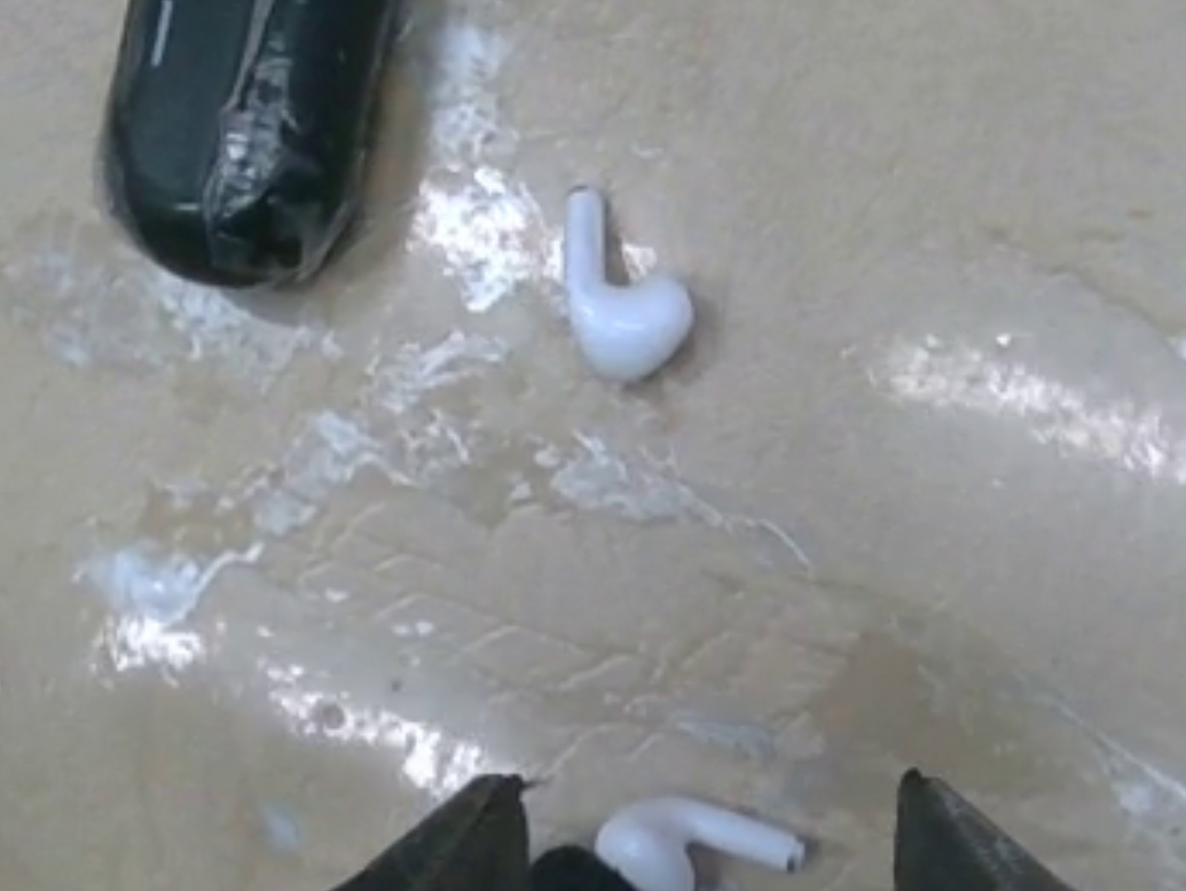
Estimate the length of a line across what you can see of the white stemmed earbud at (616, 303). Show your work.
Real span ≈ 2.4 cm
Edge pixels: (565, 247), (668, 358)
Span in the image = √((668 − 565)² + (358 − 247)²) = 151 px
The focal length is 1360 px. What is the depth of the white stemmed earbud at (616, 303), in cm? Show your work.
Depth = focal length × real span ÷ span in the image = 1360 × 2.4 ÷ 151 = 21.6 cm
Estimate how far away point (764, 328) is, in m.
0.21
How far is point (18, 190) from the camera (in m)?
0.23
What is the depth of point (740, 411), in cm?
21.3
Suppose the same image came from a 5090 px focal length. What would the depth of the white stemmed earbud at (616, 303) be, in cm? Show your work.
Depth = focal length × real span ÷ span in the image = 5090 × 2.4 ÷ 151 = 80.9 cm
